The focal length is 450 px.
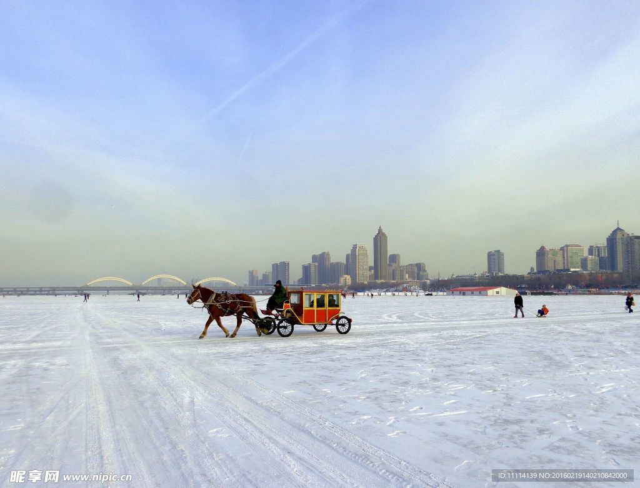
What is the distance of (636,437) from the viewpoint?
219 inches

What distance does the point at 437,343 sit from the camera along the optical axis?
15.0 m

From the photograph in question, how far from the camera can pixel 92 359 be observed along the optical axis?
39.2 ft

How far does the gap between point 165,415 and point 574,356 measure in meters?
10.5

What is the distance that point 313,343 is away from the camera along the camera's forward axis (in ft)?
49.7

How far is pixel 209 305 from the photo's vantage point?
1742cm

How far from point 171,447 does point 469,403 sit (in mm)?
4533

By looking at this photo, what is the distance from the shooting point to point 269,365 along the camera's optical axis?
422 inches

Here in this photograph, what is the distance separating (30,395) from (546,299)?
279 ft

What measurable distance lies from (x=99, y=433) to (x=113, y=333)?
48.6 feet

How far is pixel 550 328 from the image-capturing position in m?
20.3

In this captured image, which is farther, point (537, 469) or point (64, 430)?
point (64, 430)

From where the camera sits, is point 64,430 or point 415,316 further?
point 415,316

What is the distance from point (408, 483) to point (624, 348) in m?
12.4

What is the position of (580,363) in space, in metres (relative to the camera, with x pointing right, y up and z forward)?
(6.28, -2.88, 10.83)

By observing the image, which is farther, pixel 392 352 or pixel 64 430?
pixel 392 352

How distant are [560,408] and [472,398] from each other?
1310 millimetres

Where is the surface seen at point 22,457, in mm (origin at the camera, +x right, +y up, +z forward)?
(-3283, -2356, 4949)

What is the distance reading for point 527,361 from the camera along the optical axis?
11188mm

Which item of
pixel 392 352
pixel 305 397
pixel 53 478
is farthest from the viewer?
pixel 392 352

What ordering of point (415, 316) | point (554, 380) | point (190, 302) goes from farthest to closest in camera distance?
1. point (415, 316)
2. point (190, 302)
3. point (554, 380)

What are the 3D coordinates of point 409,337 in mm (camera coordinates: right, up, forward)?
(3405, -3535, 17047)

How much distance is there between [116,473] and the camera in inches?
180
